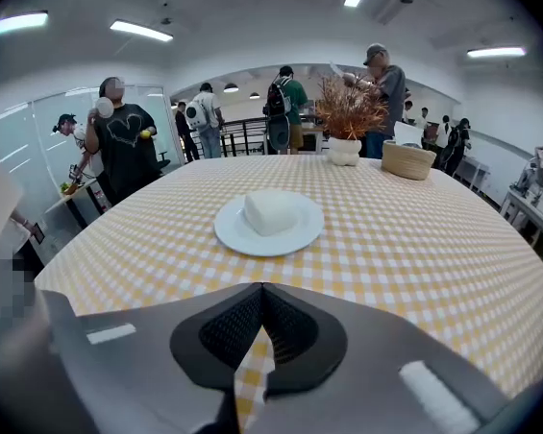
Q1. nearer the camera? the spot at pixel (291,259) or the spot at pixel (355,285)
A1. spot at pixel (355,285)

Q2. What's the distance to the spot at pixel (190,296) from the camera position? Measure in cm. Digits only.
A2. 12

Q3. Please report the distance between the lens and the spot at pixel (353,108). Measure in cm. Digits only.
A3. 30

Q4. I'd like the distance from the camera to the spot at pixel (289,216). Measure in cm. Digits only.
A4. 19

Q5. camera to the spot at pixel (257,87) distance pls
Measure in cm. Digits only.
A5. 345

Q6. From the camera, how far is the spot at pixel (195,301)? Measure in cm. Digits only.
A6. 7

